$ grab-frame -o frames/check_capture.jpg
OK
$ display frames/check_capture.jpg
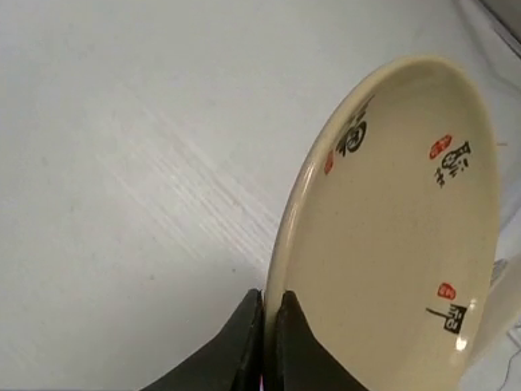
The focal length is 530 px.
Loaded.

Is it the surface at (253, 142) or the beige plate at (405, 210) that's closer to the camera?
The beige plate at (405, 210).
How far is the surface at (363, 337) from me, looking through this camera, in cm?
18.7 centimetres.
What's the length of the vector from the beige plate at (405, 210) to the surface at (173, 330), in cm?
24.7 centimetres.
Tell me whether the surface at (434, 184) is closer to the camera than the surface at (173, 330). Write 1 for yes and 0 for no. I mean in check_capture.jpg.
1
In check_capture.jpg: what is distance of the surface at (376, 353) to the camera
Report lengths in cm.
19.3 centimetres.
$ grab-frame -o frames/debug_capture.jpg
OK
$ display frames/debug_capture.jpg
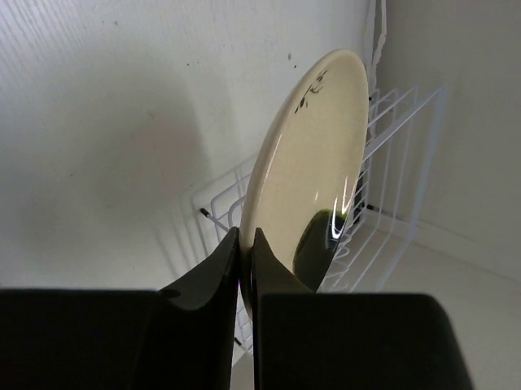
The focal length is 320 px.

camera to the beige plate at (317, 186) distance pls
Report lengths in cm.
21.1 centimetres.
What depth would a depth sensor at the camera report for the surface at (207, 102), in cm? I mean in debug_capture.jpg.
28.5 centimetres.
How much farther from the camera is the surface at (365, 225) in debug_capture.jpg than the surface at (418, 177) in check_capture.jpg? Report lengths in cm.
54.0 centimetres.
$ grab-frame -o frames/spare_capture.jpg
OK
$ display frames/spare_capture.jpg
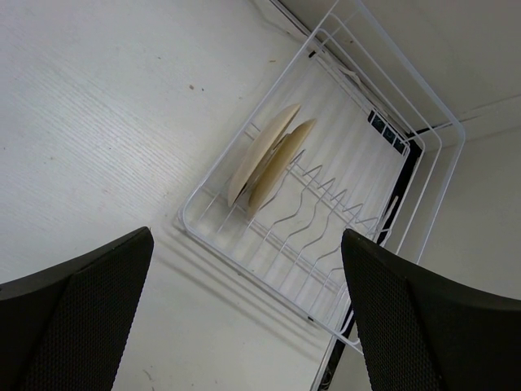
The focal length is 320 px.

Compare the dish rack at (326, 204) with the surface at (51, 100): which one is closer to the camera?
The surface at (51, 100).
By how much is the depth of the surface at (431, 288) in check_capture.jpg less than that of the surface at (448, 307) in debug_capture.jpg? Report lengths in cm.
34.7 centimetres.
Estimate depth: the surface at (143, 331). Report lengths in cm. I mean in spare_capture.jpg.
38.3 centimetres.
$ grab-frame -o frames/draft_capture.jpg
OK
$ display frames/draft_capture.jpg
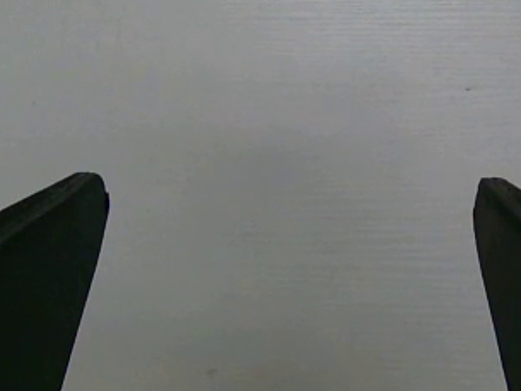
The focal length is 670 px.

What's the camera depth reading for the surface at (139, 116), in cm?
38.8 centimetres.
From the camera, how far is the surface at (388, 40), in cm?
36.6 centimetres.
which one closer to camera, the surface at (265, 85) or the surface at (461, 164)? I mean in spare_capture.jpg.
The surface at (265, 85).
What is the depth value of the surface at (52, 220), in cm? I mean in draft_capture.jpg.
12.7 centimetres.
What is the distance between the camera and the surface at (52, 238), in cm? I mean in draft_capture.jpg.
12.8 centimetres.
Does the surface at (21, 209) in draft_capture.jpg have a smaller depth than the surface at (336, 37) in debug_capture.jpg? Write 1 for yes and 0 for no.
1
